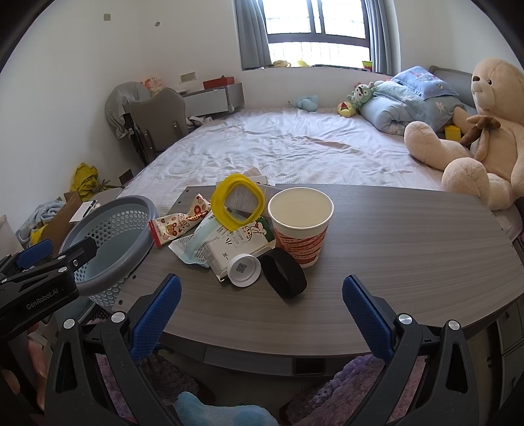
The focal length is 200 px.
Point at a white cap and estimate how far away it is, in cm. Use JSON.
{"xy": [244, 270], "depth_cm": 23.7}
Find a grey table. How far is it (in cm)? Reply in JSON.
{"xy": [393, 256], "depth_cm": 23.6}
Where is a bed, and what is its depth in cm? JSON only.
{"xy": [294, 147], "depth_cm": 80.5}
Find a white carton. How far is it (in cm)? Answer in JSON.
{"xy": [236, 250], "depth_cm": 24.2}
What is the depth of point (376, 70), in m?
1.376
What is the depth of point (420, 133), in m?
0.603
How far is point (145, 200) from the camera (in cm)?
37.0
